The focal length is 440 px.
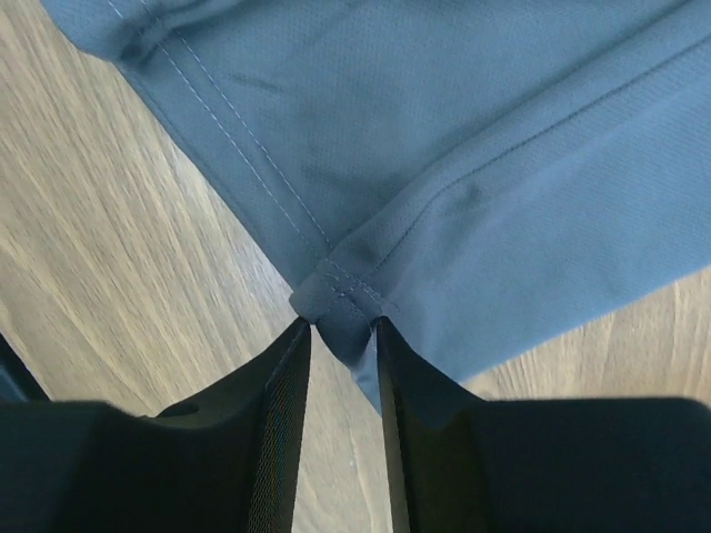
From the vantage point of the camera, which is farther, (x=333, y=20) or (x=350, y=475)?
(x=350, y=475)

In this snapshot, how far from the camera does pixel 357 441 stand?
0.21 m

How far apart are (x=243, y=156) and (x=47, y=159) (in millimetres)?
65

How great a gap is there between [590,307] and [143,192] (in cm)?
17.0

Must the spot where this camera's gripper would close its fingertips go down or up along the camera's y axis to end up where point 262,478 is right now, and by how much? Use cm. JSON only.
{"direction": "down", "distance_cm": 1.7}

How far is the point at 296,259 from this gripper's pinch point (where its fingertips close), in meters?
0.03

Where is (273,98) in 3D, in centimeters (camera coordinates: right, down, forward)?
(-2.6, -5.2, 13.2)

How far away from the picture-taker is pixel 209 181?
0.14 metres

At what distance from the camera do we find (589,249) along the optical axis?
6.22 inches

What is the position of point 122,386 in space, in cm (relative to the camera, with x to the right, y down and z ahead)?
(-10.3, 5.2, 18.9)

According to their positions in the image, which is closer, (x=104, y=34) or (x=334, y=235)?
(x=104, y=34)

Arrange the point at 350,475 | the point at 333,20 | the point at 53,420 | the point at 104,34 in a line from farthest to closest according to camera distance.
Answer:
the point at 350,475
the point at 333,20
the point at 104,34
the point at 53,420

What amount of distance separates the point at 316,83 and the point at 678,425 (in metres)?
0.12

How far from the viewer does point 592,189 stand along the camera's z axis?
5.80 inches

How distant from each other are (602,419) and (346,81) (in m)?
0.12

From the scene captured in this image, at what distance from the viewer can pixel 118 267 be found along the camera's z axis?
16.0cm

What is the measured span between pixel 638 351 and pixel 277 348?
0.16 meters

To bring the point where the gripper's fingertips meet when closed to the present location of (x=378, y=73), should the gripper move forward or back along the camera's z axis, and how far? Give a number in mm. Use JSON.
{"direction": "back", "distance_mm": 19}

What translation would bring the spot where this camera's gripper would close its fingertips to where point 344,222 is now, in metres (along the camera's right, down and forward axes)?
(0.001, -0.036, 0.002)

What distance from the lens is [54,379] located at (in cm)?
18.6

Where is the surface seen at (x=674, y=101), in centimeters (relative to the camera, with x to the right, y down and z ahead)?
(9.8, -5.2, 13.4)

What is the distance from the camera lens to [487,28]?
0.12m

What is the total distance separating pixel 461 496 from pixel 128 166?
144 millimetres

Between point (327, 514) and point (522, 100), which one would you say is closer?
point (522, 100)

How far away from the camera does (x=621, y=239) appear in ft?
0.52

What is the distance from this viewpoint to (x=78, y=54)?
12.6cm

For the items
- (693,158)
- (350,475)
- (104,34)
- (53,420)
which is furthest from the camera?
(350,475)
